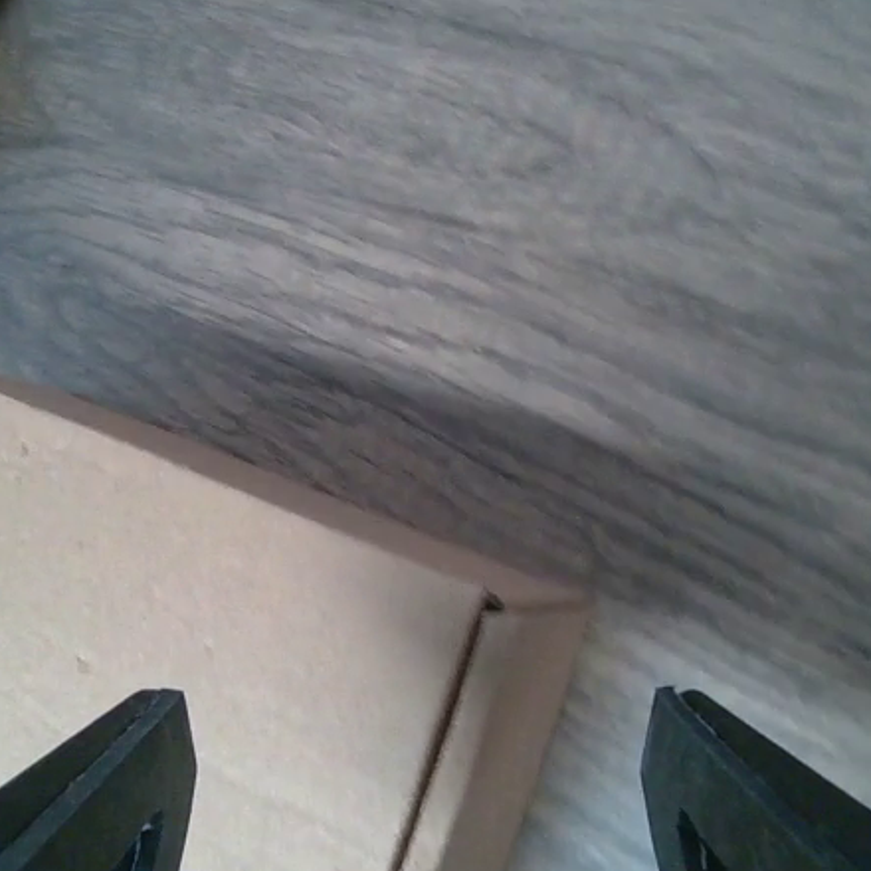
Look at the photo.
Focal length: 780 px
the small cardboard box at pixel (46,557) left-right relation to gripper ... left
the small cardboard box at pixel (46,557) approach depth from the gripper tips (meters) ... 0.069
